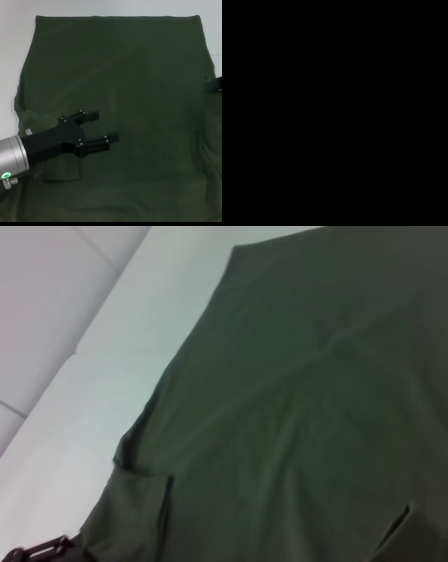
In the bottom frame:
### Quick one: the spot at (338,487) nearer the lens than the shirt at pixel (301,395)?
yes

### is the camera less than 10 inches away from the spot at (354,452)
no

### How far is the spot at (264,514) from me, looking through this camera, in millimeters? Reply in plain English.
In camera coordinates, the spot at (264,514) has a depth of 388 millimeters.

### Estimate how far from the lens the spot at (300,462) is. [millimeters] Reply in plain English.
From the lens, the spot at (300,462) is about 396 millimeters away.

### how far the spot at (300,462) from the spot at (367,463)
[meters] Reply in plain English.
The segment joining the spot at (300,462) and the spot at (367,463) has a length of 0.063 meters.

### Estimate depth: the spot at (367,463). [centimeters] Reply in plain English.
The spot at (367,463) has a depth from the camera of 35.7 centimeters.

